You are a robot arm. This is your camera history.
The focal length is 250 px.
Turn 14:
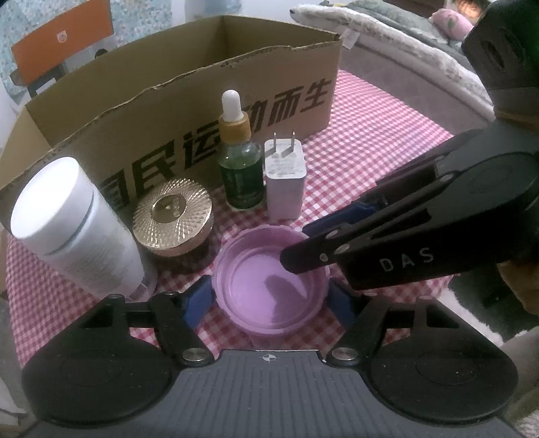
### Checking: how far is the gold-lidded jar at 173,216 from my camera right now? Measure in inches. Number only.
5.7

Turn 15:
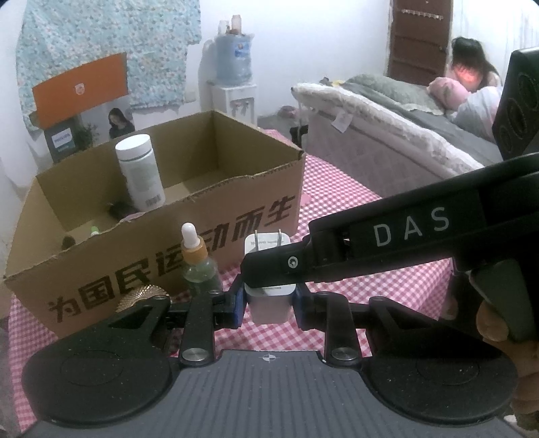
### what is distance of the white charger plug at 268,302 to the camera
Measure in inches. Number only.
4.8

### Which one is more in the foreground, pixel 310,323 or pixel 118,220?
pixel 310,323

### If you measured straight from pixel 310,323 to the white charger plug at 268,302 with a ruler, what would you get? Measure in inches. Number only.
1.1

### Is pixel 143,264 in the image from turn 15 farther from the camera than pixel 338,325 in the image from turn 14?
Yes.

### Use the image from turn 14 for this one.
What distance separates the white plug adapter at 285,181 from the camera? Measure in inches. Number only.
6.2

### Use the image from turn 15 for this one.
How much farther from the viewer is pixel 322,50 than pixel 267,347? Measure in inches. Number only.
64.4

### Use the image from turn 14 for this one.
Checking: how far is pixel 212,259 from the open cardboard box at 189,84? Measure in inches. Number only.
4.5

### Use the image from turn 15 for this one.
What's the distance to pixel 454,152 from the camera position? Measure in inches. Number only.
16.4

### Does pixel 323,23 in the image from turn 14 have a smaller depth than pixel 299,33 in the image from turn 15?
Yes.

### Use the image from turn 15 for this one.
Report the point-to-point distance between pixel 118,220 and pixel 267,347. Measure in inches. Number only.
10.4

